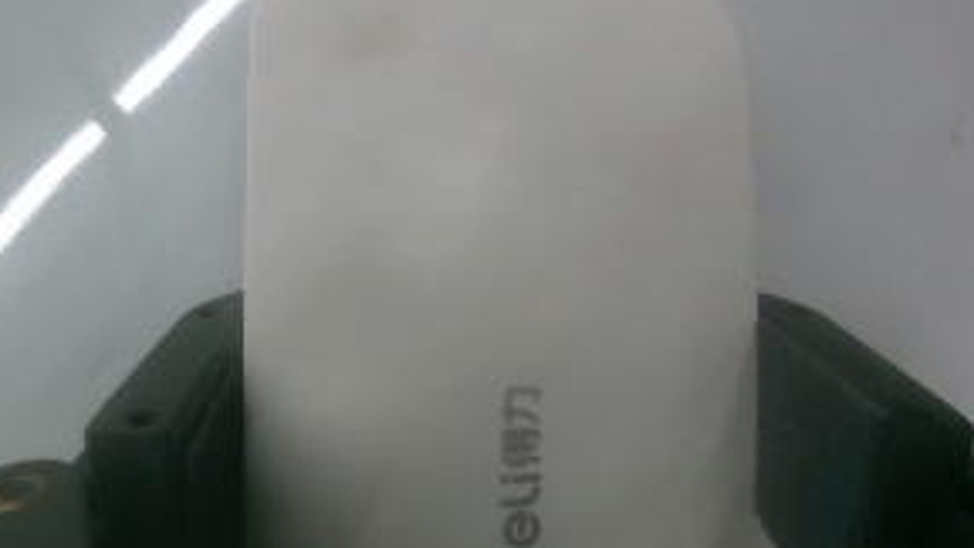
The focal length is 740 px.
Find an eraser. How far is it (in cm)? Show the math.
Location: (502, 309)
Edges: (248, 312), (755, 312)
Size in the image = 755 - 248 = 507 px
Physical size: about 6.1 cm
Depth = focal length * physical size / size in the image = 740 * 6.1 / 507 = 8.9 cm
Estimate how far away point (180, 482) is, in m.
0.068
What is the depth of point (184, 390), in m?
0.074
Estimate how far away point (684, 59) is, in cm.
9.0
